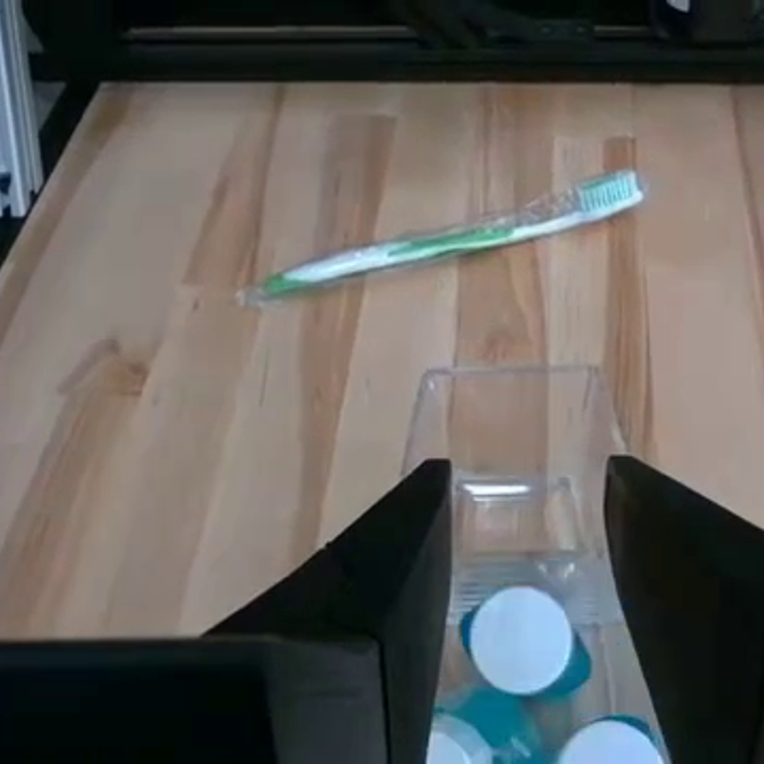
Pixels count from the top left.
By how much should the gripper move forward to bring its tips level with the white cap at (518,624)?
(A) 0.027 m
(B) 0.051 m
(A)

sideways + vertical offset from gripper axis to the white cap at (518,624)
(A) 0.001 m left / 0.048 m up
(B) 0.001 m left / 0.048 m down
(B)

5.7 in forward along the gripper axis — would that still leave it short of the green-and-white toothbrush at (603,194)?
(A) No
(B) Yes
(B)

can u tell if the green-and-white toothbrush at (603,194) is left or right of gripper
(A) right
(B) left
(A)

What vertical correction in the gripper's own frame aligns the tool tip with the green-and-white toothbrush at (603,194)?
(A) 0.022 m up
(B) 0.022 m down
(A)

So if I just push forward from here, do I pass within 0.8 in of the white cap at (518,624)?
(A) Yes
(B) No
(B)

